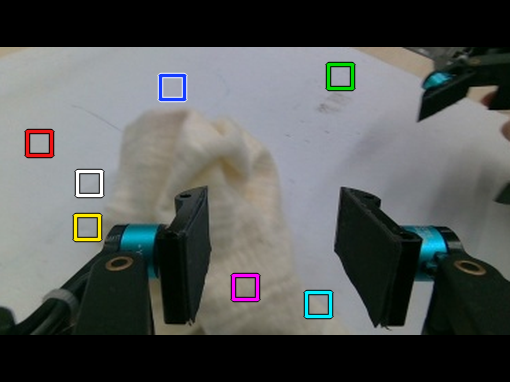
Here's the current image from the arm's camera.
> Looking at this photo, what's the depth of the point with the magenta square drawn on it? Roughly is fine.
around 17 centimeters
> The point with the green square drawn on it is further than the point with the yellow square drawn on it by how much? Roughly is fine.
around 17 centimeters
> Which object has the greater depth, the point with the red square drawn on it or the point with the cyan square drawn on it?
the point with the red square drawn on it
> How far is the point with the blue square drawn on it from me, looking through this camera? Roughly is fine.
around 30 centimeters
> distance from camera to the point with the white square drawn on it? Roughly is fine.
around 22 centimeters
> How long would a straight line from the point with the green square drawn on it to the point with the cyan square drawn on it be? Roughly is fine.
around 28 centimeters
